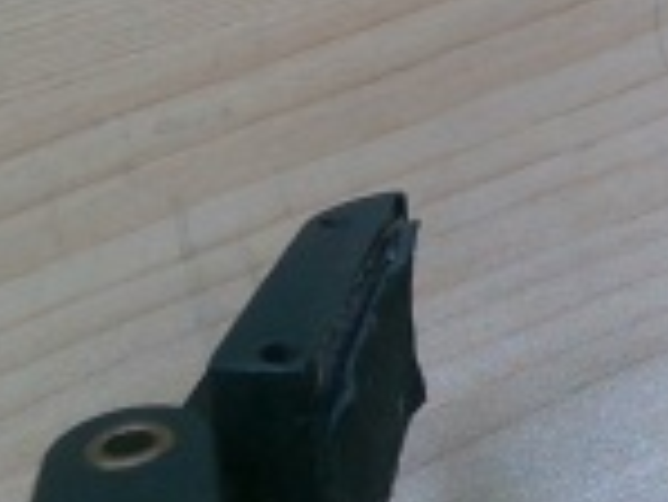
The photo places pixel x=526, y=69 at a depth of 16 centimeters.
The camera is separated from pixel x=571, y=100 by 15 centimeters.
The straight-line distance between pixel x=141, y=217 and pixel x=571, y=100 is 7 centimeters.
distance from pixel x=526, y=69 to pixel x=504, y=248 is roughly 3 centimeters
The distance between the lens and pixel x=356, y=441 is 8 centimeters.
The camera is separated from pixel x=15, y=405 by 15 centimeters.
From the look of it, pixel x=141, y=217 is 16 centimeters from the camera.
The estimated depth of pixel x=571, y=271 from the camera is 14 centimeters.
